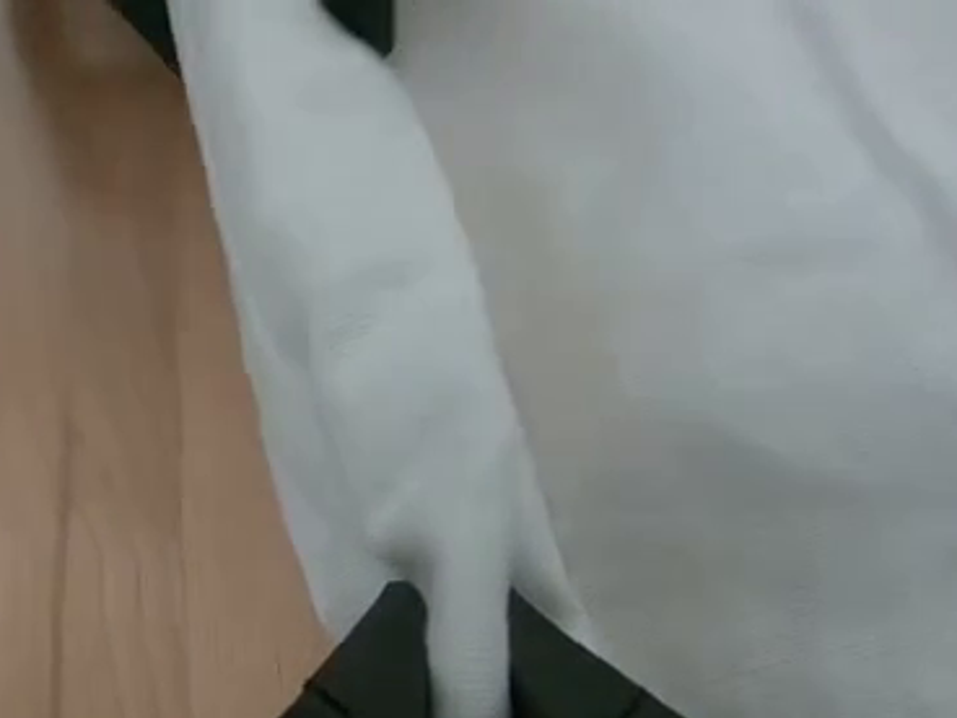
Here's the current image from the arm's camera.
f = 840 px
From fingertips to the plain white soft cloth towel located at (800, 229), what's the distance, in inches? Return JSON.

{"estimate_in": 2.6}

